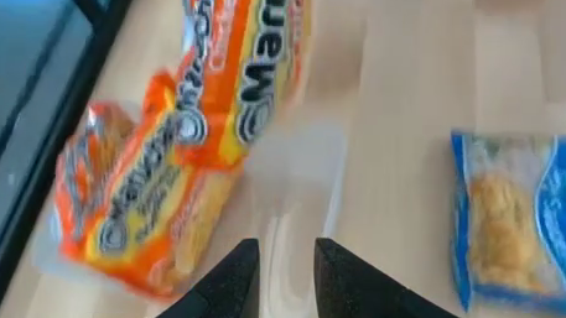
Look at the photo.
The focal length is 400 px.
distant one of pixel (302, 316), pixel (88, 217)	pixel (302, 316)
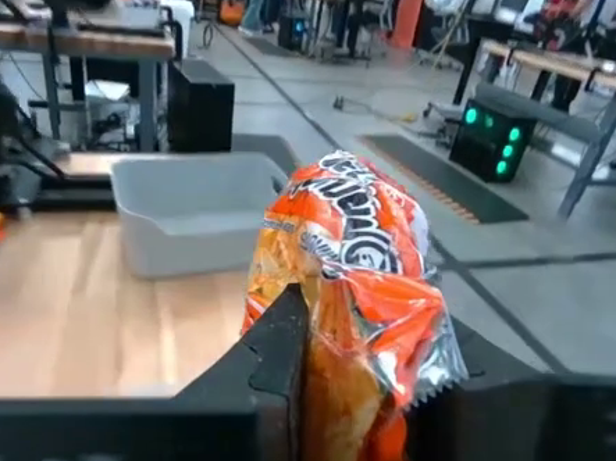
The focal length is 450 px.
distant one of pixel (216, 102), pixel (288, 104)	pixel (288, 104)
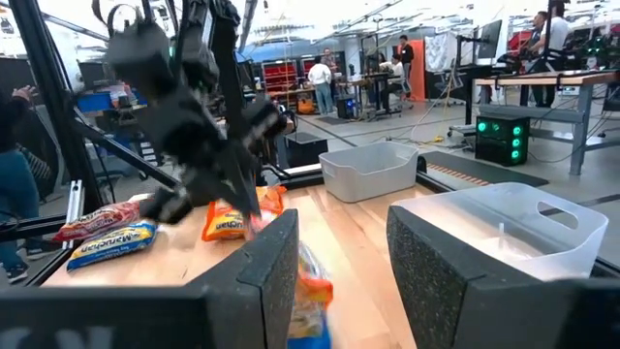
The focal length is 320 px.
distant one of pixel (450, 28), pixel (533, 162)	pixel (450, 28)
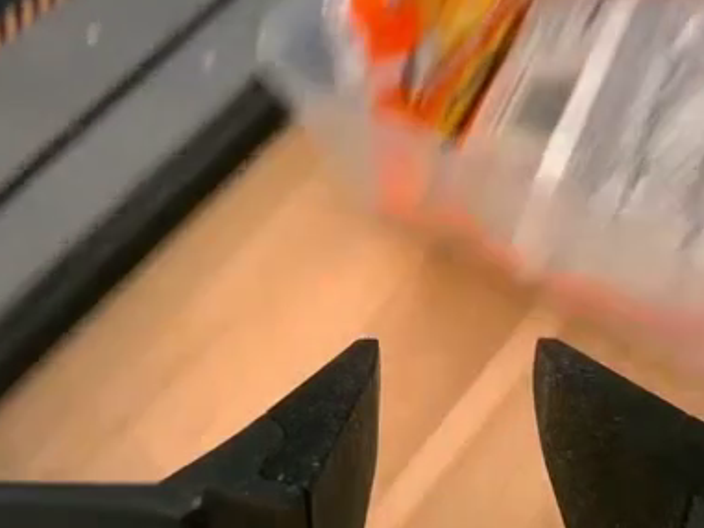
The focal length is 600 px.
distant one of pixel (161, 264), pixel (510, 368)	pixel (161, 264)
